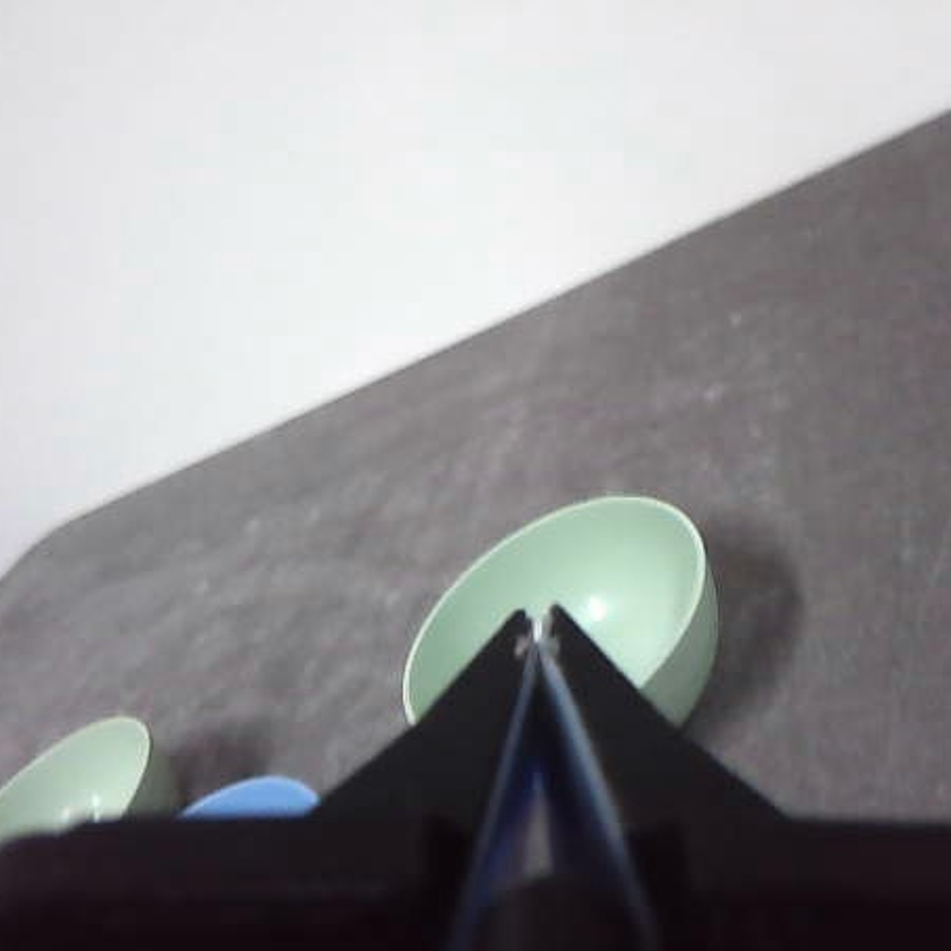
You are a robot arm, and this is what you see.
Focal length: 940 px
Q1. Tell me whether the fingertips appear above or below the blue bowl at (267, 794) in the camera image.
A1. Above.

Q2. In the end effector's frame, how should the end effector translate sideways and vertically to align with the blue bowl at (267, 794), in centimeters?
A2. 11.1 centimeters to the left and 20.0 centimeters down.

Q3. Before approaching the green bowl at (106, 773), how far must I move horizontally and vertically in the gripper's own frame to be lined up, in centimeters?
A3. 22.5 centimeters to the left and 26.4 centimeters down.

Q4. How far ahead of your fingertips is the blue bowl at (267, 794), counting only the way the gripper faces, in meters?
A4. 0.197 meters.

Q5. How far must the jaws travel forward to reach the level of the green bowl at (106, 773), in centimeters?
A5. 28.6 centimeters.

